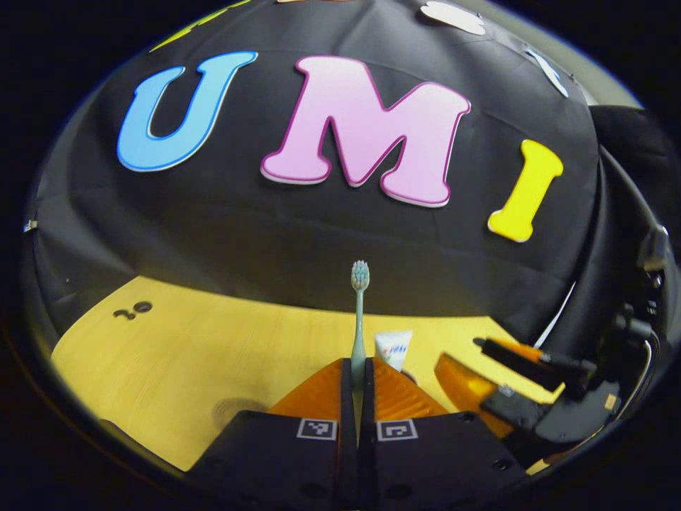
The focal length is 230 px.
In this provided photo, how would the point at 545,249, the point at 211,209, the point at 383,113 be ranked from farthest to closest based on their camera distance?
the point at 545,249 > the point at 211,209 > the point at 383,113

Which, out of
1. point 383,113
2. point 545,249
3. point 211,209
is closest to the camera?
point 383,113

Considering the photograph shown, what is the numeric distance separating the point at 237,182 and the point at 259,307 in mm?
316

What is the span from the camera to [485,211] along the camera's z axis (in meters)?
0.416

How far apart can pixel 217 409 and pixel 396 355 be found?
0.270 metres

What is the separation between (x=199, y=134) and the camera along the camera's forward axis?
291mm

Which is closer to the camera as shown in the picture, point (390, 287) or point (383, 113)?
point (383, 113)

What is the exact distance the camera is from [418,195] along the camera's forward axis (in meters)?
0.401

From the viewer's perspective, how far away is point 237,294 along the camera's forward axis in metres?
0.490

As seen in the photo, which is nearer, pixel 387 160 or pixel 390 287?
pixel 387 160

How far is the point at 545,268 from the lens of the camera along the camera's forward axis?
1.593 ft

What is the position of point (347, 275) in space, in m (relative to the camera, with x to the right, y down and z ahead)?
(0.014, 0.049, 0.478)

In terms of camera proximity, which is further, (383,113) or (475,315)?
(475,315)

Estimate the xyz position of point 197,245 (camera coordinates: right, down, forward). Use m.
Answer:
(-0.299, -0.024, 0.407)

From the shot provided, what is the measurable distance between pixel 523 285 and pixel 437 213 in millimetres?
406

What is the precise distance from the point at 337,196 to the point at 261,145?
0.174 m

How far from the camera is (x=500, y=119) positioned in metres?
0.325

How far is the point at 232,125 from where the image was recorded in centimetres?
30.2

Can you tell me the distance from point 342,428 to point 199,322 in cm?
44.7

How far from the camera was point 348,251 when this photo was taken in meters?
0.447

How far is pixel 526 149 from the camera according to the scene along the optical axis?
0.346 metres

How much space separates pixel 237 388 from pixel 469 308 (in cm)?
58.2

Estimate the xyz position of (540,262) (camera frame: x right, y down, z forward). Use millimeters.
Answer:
(585, 17, 475)
